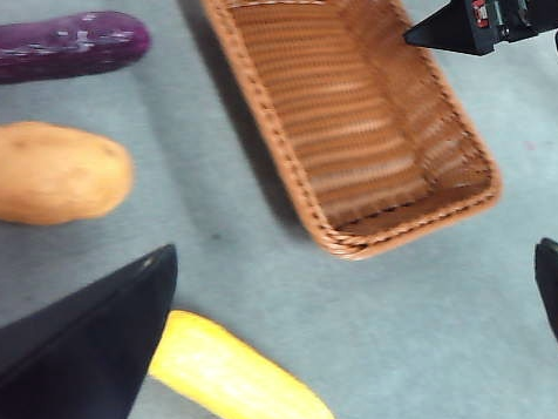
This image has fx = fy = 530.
Query: Move the end effector until it points at the purple eggplant at (84, 44) — how far in each direction, sideways and vertical? Report lengths in cm. Return JSON. Positive means right and down.
Result: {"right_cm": -19.3, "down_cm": -1.0}
Query: How far should the end effector advance along its axis to be level with the brown wicker basket at (381, 159)? Report lengths in cm. Return JSON.
Result: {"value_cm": 34.2}
Query: Does the yellow corn cob at (202, 362) lie closer than 10 cm to the tips of the claw? Return JSON.
Result: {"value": false}
Query: How far should you strafe to line up with the brown wicker basket at (381, 159)? Report lengths in cm. Return JSON. Count right as positive.
Result: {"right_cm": 2.2}
